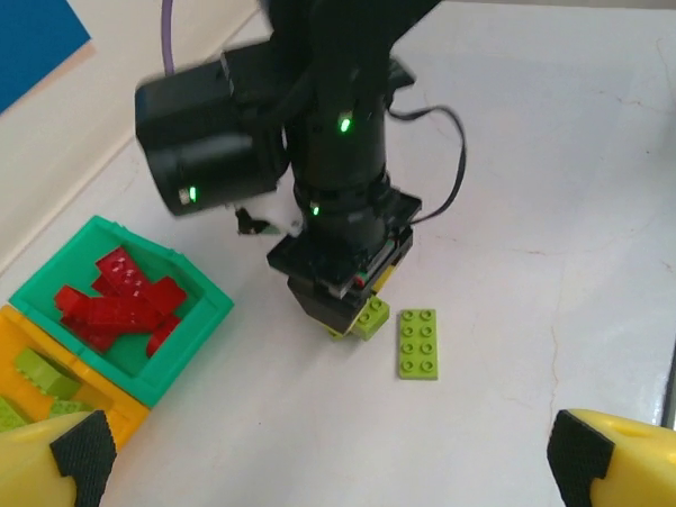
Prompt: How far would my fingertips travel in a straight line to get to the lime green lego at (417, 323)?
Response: About 31.4 cm.

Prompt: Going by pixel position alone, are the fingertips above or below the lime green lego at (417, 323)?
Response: Below.

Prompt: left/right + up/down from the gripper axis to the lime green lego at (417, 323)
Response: Right 8.4 cm, then down 14.3 cm.

